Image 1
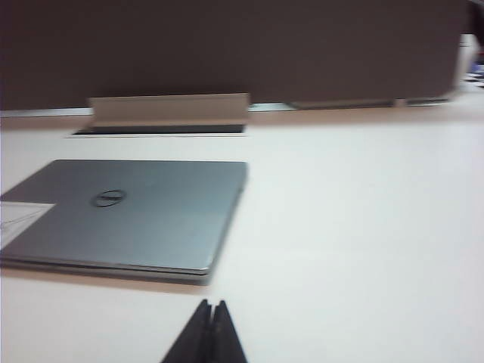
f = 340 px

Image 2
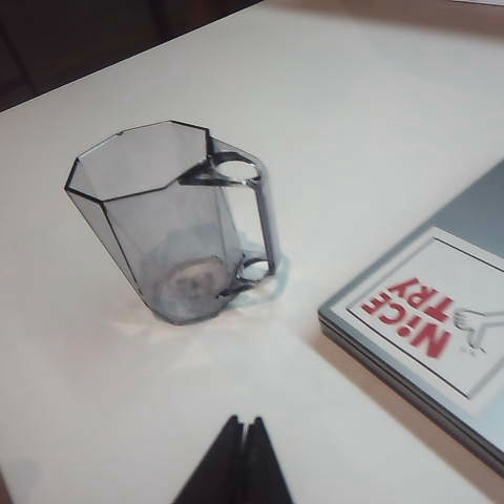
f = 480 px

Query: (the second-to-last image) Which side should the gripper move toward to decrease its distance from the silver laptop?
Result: left
